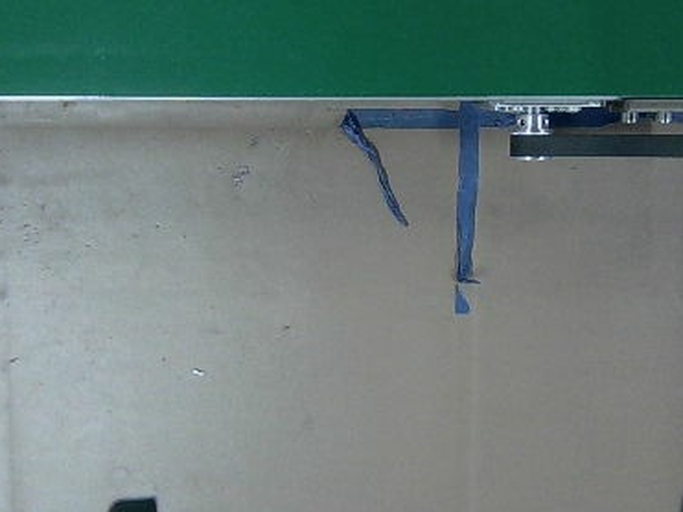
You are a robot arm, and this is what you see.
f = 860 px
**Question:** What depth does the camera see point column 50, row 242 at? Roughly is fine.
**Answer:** 451 millimetres.

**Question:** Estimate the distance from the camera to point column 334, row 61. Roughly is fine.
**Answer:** 364 millimetres.

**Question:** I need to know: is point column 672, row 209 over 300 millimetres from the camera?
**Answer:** Yes.

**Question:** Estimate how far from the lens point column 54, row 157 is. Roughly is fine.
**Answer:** 444 millimetres.

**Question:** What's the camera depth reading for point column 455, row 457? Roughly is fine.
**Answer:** 460 millimetres.

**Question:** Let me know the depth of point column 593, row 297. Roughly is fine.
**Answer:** 446 millimetres.

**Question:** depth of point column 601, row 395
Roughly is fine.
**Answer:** 453 millimetres.

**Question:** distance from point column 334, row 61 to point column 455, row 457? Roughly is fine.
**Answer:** 222 millimetres.

